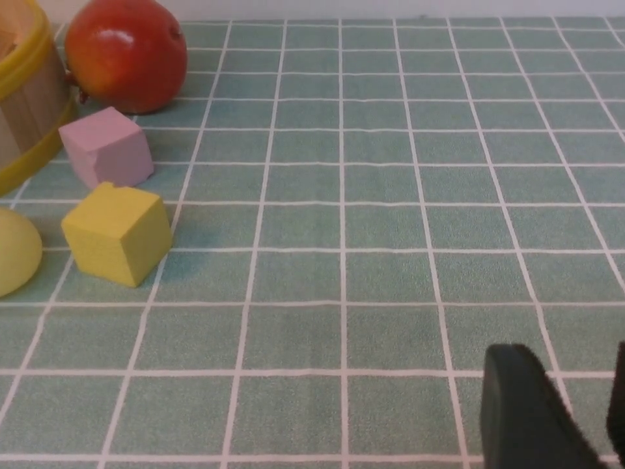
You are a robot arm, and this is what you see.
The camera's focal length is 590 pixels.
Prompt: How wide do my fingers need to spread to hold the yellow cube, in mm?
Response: 54 millimetres

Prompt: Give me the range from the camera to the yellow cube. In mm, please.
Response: 288 millimetres

